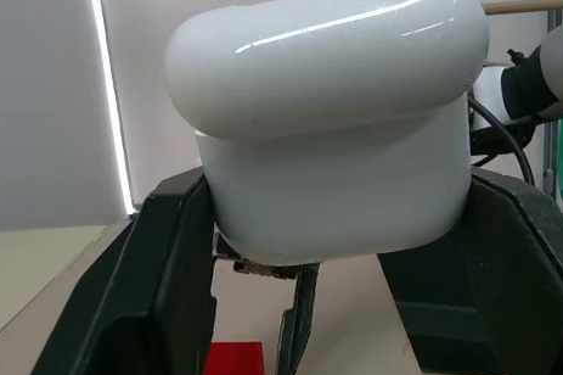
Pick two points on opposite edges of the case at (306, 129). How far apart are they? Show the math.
Actual size ≈ 4.8 cm
Edges: (198, 147), (465, 103)
Size in the image = √((465 - 198)² + (147 - 103)²) = 271 px
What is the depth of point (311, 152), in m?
0.084
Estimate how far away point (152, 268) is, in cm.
6.4
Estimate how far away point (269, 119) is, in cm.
7.5
